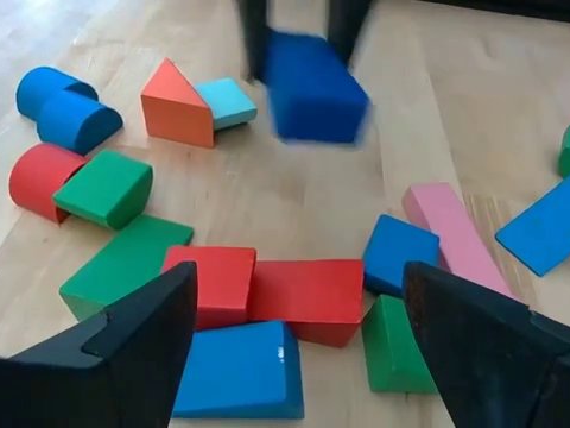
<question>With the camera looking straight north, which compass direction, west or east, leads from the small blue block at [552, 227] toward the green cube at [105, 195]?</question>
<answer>west</answer>
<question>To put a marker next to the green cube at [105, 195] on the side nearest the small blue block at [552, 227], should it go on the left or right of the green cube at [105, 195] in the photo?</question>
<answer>right</answer>
